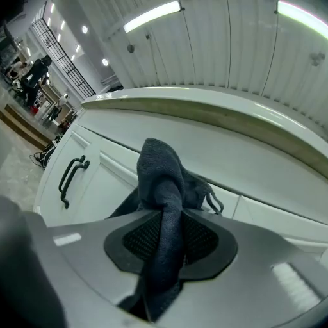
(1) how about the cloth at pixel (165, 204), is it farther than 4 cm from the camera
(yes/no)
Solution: Yes.
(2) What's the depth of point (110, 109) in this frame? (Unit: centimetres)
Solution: The depth is 25.9 cm.
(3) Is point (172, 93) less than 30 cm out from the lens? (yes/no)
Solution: Yes.
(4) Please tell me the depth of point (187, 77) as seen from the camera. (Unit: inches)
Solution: 64.2 in from the camera.
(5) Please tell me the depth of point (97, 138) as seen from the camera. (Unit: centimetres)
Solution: Roughly 21.6 cm from the viewpoint.
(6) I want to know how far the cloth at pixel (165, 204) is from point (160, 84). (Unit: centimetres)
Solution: Roughly 290.5 cm.
